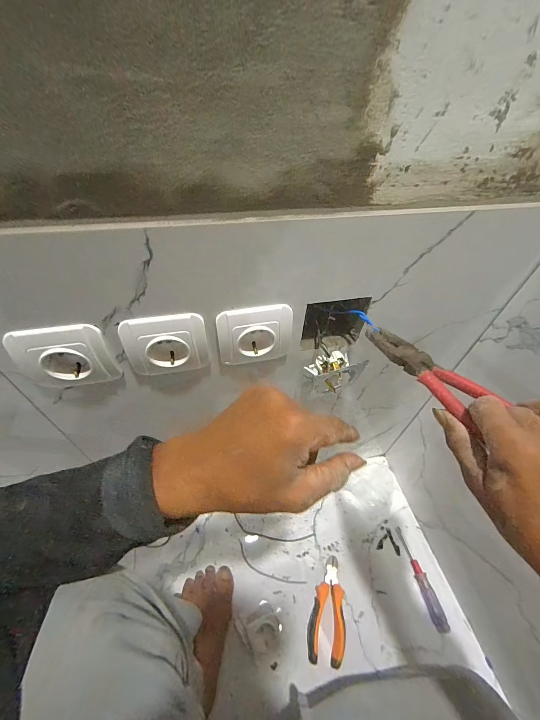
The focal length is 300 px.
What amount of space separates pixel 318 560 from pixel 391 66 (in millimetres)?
719

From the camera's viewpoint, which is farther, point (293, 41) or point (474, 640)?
point (474, 640)

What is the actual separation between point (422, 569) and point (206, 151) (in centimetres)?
75.9

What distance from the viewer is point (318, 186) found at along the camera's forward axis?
0.788 ft

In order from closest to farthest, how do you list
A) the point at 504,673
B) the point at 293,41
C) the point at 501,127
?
1. the point at 293,41
2. the point at 501,127
3. the point at 504,673

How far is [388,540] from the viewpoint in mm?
628

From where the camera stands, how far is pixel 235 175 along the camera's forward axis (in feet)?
0.72

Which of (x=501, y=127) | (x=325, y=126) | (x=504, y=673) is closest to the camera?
(x=325, y=126)

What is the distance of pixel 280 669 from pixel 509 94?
0.78 metres

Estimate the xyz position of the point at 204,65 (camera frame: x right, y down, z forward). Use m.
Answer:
(-0.038, -0.173, 0.175)

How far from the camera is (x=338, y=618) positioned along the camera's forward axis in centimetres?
53.1

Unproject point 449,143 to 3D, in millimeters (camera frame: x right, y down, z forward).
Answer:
(146, -176, 242)

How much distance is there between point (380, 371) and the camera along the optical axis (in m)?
0.44

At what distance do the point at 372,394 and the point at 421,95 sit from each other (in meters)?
0.38

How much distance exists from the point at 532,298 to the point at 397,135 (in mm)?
267

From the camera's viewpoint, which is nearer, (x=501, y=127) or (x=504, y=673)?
(x=501, y=127)

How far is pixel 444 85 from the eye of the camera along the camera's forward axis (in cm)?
21.1

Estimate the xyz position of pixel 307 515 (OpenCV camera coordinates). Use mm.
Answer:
(83, 343, 658)

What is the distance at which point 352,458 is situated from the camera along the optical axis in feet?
0.74

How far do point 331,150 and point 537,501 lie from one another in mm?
280

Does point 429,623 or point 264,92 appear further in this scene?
point 429,623

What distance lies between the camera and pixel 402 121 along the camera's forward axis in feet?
0.72

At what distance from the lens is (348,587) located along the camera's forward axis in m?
0.57
